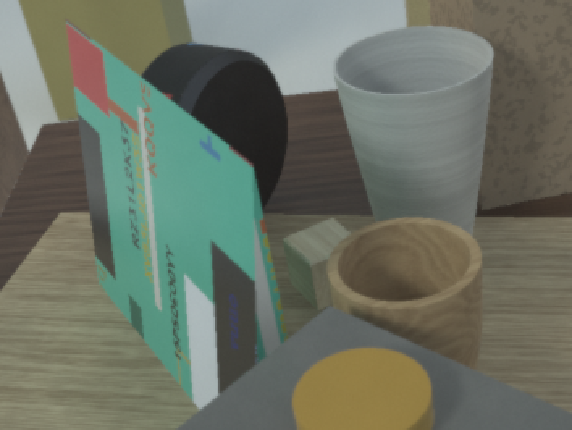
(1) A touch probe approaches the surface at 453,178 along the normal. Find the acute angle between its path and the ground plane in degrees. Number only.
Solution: 8
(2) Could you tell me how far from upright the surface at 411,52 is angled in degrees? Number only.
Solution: 6
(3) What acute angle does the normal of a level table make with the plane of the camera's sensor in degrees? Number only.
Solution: 32
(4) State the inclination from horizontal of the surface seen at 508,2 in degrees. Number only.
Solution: 90
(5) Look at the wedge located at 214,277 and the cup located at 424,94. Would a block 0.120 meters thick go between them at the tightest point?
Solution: no
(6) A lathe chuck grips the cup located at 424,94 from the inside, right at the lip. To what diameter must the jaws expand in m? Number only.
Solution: 0.061
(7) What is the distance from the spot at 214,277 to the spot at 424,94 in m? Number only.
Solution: 0.108
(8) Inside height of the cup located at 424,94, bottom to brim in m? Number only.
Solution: 0.086
